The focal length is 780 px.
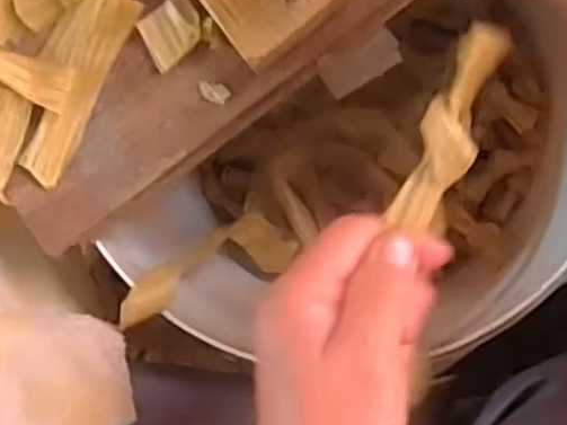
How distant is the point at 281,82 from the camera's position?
38.1cm

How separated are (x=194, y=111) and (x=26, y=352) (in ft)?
0.473

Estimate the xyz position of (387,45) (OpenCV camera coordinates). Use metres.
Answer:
(0.052, -0.084, 0.389)

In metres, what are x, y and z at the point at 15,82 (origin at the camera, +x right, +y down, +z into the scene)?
(-0.132, -0.064, 0.385)

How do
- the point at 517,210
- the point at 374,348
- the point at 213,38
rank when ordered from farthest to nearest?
1. the point at 517,210
2. the point at 213,38
3. the point at 374,348

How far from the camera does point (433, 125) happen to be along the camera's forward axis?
289 mm

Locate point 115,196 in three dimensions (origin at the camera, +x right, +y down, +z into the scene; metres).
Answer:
(-0.084, -0.008, 0.392)

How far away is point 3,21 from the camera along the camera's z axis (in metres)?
0.388

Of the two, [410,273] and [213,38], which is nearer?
[410,273]

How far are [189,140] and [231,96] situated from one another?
3.0 centimetres

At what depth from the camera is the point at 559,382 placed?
37.9cm

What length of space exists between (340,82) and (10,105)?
165 millimetres

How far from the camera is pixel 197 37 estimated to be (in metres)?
0.377

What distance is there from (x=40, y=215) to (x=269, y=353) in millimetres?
168

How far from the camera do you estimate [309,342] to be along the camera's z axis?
277mm

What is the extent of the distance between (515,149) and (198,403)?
278 mm

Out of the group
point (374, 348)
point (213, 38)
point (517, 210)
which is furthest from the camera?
point (517, 210)

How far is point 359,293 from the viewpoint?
0.286 m

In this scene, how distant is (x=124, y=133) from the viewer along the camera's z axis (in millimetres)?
388

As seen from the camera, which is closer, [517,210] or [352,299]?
[352,299]

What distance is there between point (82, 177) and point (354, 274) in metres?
0.168

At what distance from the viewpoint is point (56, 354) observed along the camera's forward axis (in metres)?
0.387

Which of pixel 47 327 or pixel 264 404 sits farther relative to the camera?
pixel 47 327
